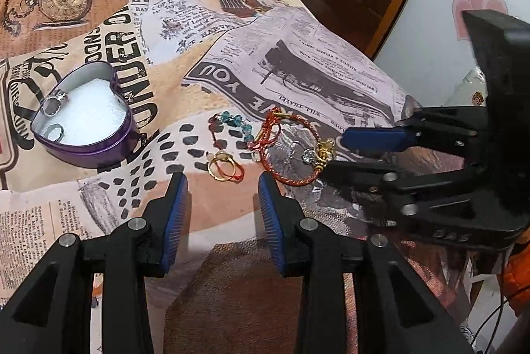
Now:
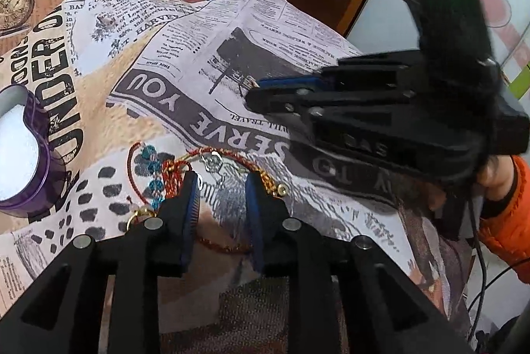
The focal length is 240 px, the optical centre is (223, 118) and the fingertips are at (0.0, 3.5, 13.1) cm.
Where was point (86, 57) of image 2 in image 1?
[157, 50]
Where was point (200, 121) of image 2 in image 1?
[255, 102]
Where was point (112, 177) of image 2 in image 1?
[191, 131]
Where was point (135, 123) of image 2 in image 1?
[208, 96]
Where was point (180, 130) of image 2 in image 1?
[241, 106]
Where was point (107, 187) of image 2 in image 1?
[186, 138]
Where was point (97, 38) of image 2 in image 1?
[165, 36]
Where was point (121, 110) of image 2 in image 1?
[196, 88]
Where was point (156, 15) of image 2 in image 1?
[217, 24]
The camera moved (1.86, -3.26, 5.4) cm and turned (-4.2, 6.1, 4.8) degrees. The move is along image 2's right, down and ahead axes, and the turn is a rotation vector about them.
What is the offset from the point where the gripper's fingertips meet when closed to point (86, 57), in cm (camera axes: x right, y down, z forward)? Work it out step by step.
Same point in image 1: (157, 50)
Lens distortion: too large to triangulate
Depth ≈ 20.0 cm
Right of the camera ≈ -13.3 cm
Down from the camera ≈ -5.9 cm
From the fingertips = (right, down, depth) - fingertips = (-13.3, -5.9, 20.0) - (0.0, 3.5, 13.1) = (-13.3, -9.4, 6.9) cm
Would the fingertips close on that exact spot? no
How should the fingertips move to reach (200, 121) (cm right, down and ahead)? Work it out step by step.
Same point in image 1: (255, 102)
Lens distortion: small
Without the rotation = (255, 102) rotated by (4.2, -6.1, -4.8) degrees = (227, 83)
Disparity in y = 83 - 121 = -38 px
Pixels from centre = 83 - 118 = -35 px
Depth = (focal length · move down - pixels from centre · move ahead) / disparity = (240 · (-3.26) - (-35) · 5.4) / (-38) = (-782.4 - (-189)) / (-38) = -593.4 / (-38) = 15.6 cm
Right of the camera = (x - centre x) · depth / focal length = (200 - 223) · 15.6 / 240 = -1.5 cm
Down from the camera = (y - centre y) · depth / focal length = (121 - 118) · 15.6 / 240 = 0.2 cm
From the fingertips = (right, down, depth) - fingertips = (-1.5, 0.2, 15.6) - (0.0, 3.5, 13.1) = (-1.5, -3.3, 2.5) cm
Would the fingertips close on that exact spot? no
